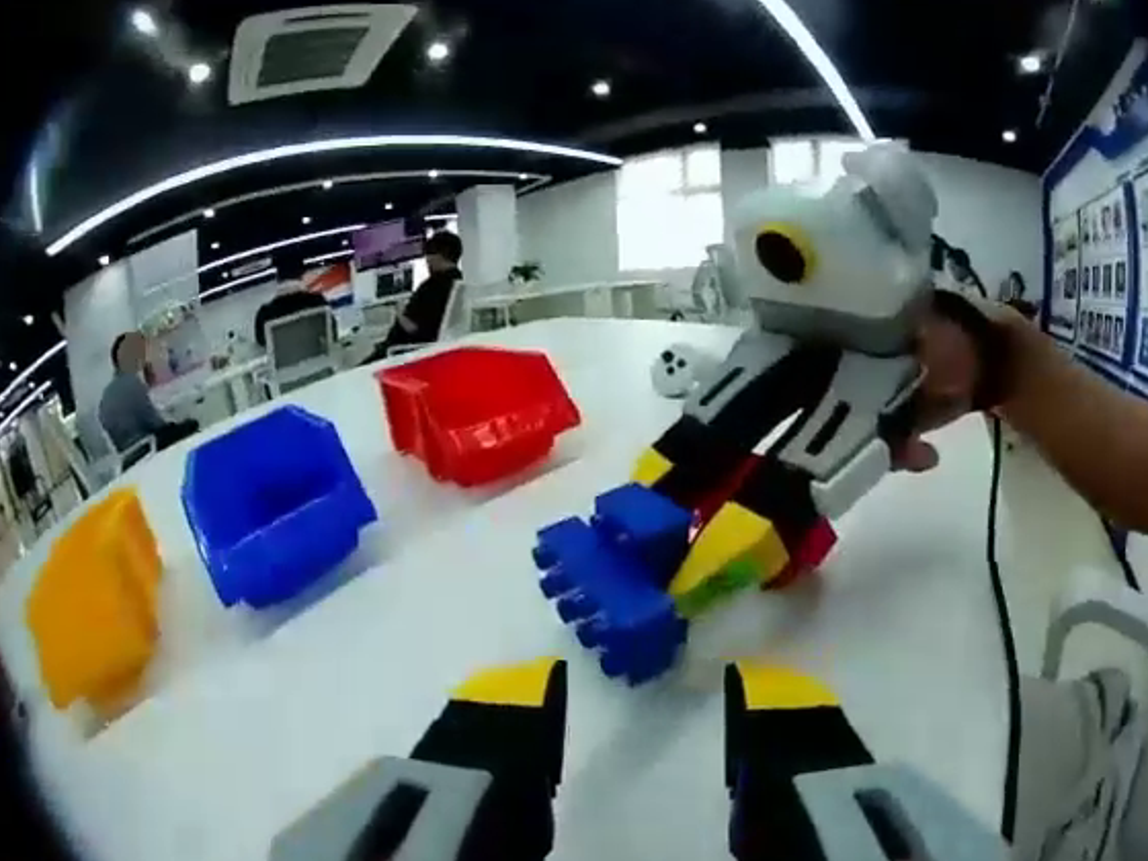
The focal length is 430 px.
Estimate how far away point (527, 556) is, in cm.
22.8
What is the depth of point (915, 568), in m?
0.198
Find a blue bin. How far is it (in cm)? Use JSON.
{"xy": [275, 503], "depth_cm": 26.5}
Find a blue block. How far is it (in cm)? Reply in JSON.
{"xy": [603, 589], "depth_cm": 13.4}
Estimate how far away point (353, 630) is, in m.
0.170
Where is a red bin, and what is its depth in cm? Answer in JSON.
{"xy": [484, 431], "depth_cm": 28.9}
